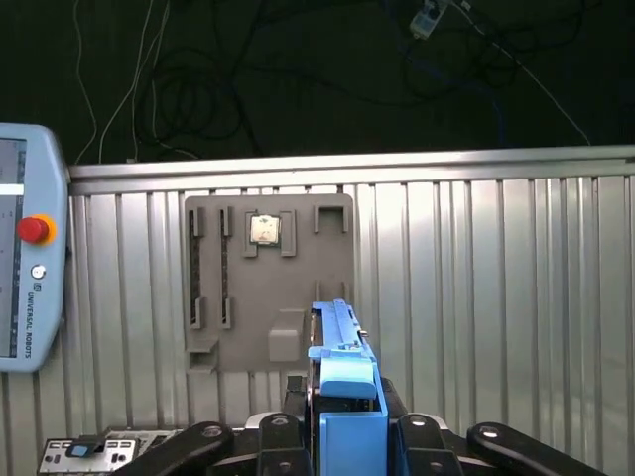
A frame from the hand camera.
distance the ribbed metal table at pixel (477, 287) to the small chip at pixel (264, 228)	275 mm
depth to the ribbed metal table at pixel (477, 287)	490 mm
the small chip at pixel (264, 228) distance from viewpoint	470 mm
Distance (the surface at (292, 442), the teach pendant at pixel (26, 258))	493 mm
3D dist the grey fixture plate at pixel (239, 287) to the disk at pixel (341, 362)	364 mm
the surface at (554, 155) distance from viewpoint	484 mm
the surface at (444, 419) → the surface at (115, 329) length	433 mm
the grey fixture plate at pixel (239, 287) distance from lens	485 mm
